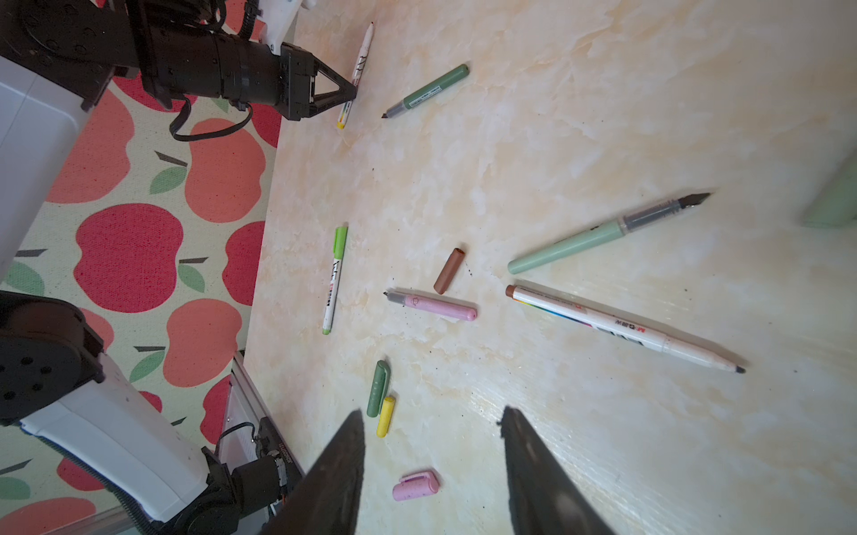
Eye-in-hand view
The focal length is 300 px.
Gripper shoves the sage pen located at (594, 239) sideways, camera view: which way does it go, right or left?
right
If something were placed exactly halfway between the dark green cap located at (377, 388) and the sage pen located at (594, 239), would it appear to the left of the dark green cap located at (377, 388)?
no
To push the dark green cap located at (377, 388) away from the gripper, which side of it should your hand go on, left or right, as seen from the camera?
right
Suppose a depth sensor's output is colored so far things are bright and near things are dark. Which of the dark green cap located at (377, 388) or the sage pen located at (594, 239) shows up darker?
the sage pen
